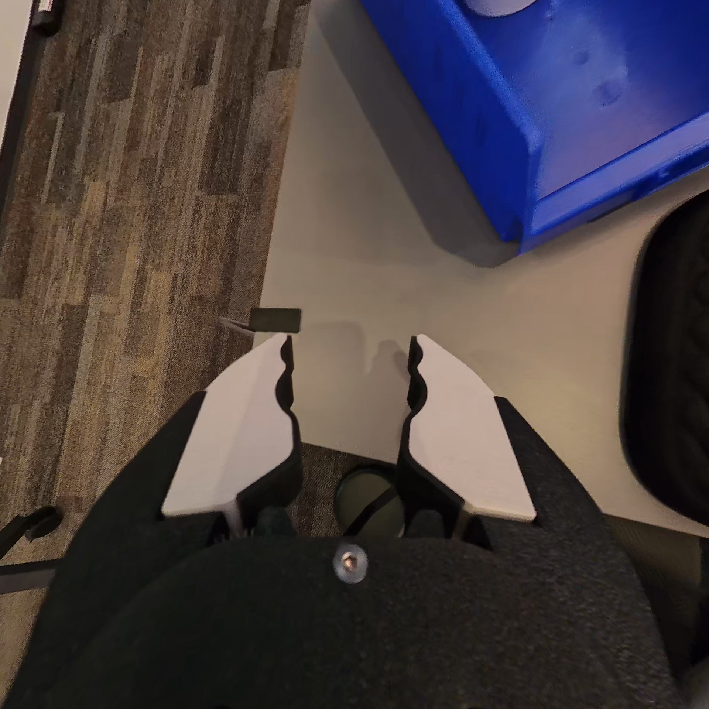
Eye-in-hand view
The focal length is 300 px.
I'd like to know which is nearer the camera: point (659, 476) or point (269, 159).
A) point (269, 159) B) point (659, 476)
B
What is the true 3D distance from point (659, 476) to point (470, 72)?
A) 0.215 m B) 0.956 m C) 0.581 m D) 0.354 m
A
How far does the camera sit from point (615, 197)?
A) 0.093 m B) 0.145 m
B
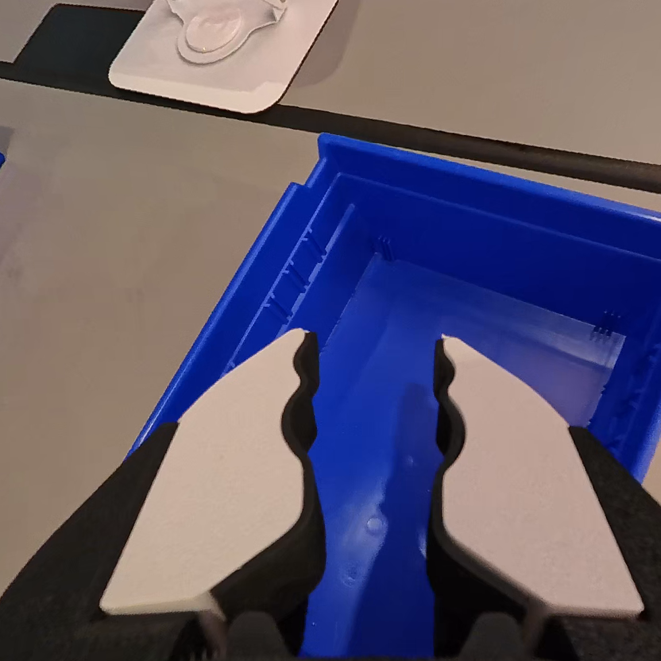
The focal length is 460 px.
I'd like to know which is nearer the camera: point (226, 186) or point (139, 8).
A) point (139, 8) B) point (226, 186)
B
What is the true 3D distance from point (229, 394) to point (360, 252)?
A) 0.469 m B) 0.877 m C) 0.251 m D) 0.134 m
C
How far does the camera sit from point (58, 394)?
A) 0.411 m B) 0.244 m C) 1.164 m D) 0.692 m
A
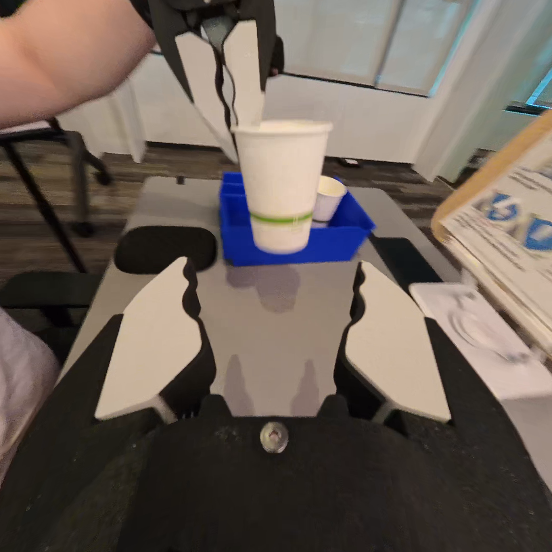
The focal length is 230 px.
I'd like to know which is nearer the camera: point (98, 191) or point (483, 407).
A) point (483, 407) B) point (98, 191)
A
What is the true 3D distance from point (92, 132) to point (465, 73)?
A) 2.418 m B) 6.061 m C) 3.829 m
C
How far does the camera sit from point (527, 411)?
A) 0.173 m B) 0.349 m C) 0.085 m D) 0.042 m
B
